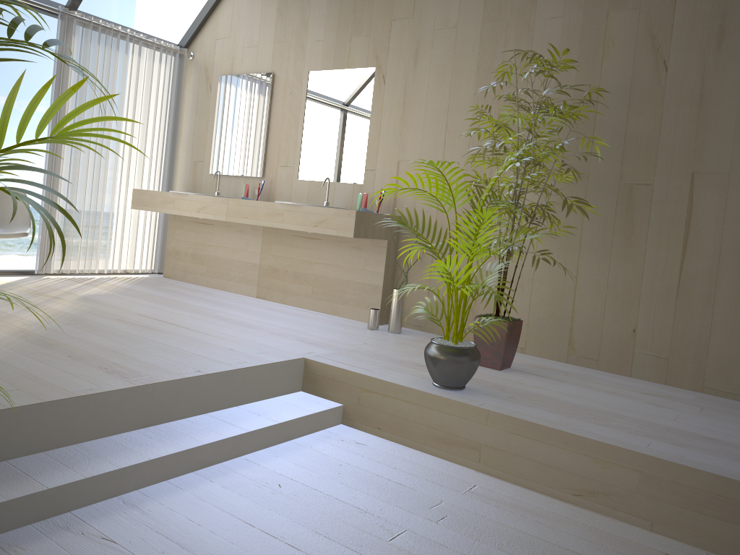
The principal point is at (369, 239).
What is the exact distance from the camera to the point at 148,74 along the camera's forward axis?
561 centimetres

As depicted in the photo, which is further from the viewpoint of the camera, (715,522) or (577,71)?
(577,71)

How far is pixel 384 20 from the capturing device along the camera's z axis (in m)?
4.68

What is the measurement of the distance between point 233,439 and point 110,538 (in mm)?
701

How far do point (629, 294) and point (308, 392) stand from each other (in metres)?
1.88

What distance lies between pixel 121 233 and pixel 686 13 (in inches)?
179

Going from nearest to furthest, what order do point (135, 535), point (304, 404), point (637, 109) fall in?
point (135, 535), point (304, 404), point (637, 109)

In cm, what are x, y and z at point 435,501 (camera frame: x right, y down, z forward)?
(24, 95, 232)

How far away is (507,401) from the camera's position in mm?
2798

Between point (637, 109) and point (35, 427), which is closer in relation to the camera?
point (35, 427)

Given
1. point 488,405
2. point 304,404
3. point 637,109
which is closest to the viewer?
point 488,405

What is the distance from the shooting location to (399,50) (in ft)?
15.1

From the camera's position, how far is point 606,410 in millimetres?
2832

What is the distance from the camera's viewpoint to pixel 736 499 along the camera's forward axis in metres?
2.12

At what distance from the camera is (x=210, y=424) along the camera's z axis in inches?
102

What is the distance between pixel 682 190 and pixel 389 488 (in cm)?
230

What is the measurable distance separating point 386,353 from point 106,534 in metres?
1.91

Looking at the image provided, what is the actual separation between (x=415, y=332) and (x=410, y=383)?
4.65ft

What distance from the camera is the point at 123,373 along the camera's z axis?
2.60m

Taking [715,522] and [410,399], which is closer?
[715,522]

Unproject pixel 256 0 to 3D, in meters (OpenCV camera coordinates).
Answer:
(-0.96, -2.04, 5.46)

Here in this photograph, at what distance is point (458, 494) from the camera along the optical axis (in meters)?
2.40

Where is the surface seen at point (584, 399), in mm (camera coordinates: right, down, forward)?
(999, 747, 2984)
